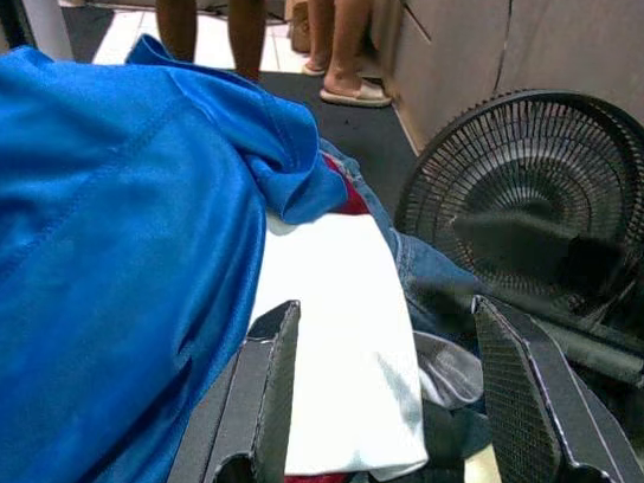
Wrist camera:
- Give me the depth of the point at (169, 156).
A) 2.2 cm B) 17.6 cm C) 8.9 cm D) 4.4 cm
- B)
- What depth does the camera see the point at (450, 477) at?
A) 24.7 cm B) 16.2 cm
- A)
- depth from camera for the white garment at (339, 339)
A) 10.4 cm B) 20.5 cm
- B)
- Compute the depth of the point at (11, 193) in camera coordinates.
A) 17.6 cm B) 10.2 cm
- A)
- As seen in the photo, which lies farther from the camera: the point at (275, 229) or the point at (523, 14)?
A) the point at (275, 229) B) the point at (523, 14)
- B)
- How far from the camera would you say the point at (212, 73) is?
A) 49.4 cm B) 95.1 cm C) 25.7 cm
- C)
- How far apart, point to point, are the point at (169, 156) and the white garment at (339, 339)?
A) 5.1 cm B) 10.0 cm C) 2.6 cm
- B)
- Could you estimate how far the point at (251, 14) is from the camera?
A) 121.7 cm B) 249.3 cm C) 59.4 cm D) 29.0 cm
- A)
